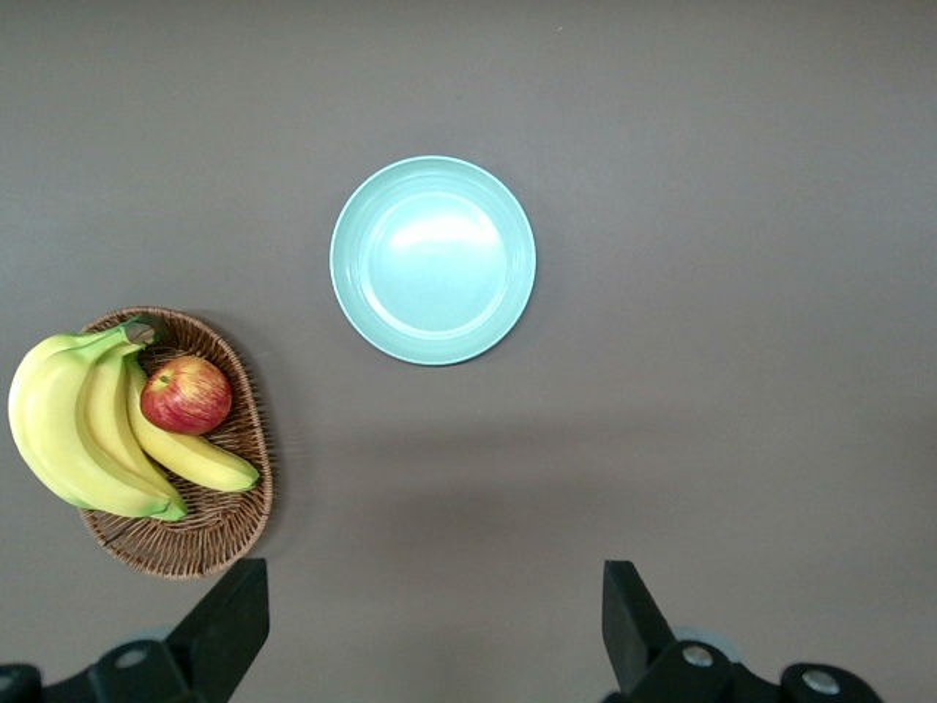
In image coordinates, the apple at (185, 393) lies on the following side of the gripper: left.
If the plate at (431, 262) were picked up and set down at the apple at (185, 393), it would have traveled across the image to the left.
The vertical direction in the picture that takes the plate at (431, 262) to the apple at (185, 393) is down.
